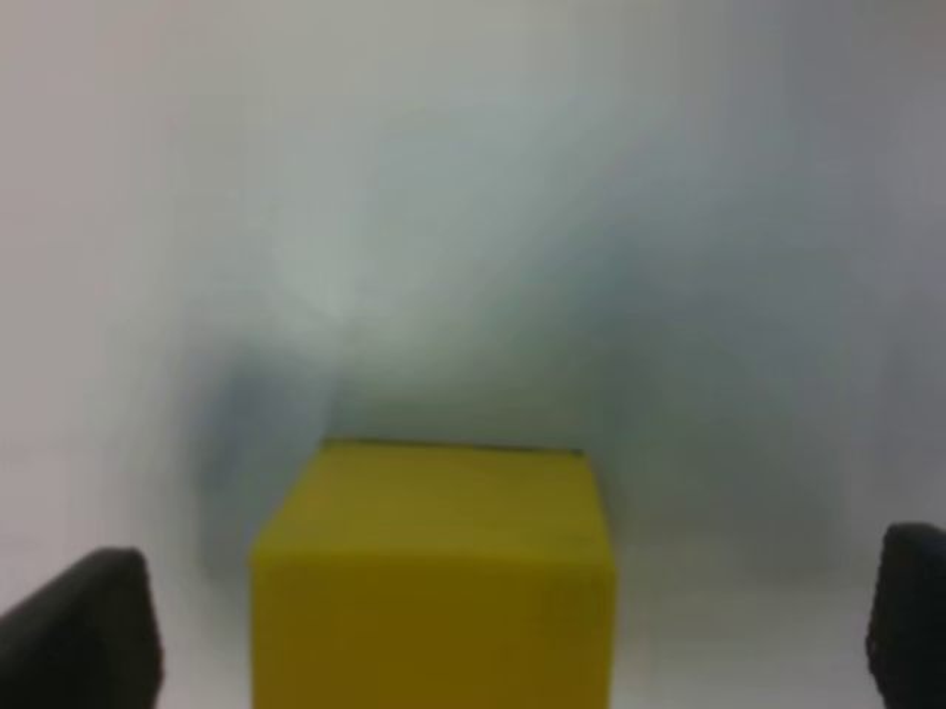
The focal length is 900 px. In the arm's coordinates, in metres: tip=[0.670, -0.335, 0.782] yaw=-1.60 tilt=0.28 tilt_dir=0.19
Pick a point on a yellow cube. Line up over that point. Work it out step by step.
Yellow cube: at (432, 567)
Going straight down, the gripper lands at: (494, 579)
Error right in the picture ≈ -0.006 m
Error up in the picture ≈ 0.013 m
Picture right, in the arm's axes = (cos(yaw), sin(yaw)) = (cos(-1.60), sin(-1.60)) = (-0.029, -1.000)
Picture up, in the arm's axes = (-sin(yaw), cos(yaw)) = (1.000, -0.029)
Move = error right · picture right + error up · picture up = -0.006 · (-0.029, -1.000) + 0.013 · (1.000, -0.029) = (0.013, 0.006) m
Goal = tip + move = (0.670, -0.335) + (0.013, 0.006) = (0.683, -0.329) m
Length of the move = √(0.013² + 0.006²) = 0.014 m
Lined up before moving (within 0.02 m)? 0.014 < 0.02, so yes
